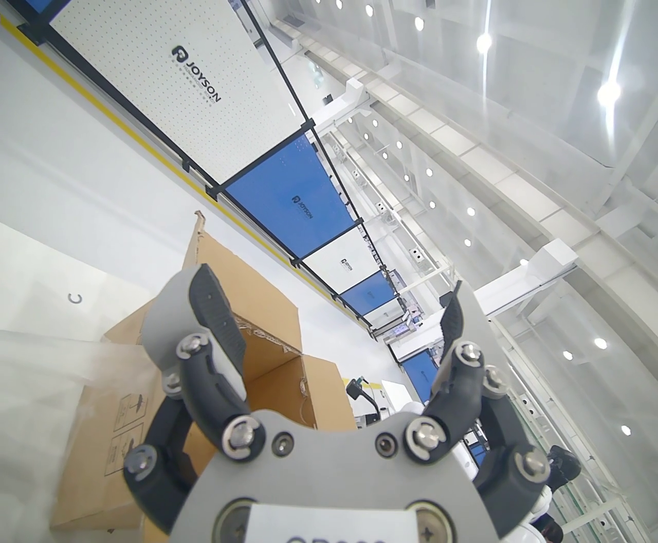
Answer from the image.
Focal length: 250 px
As the crow flies, the surface at (255, 149) to the surface at (472, 44) is 5.33 m.
The range from the camera to the surface at (297, 157) is 2.34 m.
Relative to the camera, the surface at (472, 44) sits at a depth of 4.48 m.
Seen from the camera, the surface at (560, 141) lies at a depth of 4.26 m.
Of the surface at (422, 338) and the surface at (334, 346), nearest the camera position is the surface at (334, 346).
From the viewpoint of this photo, the surface at (255, 149) is 2.17 m away.
The picture puts the surface at (562, 145) at a depth of 4.26 m.
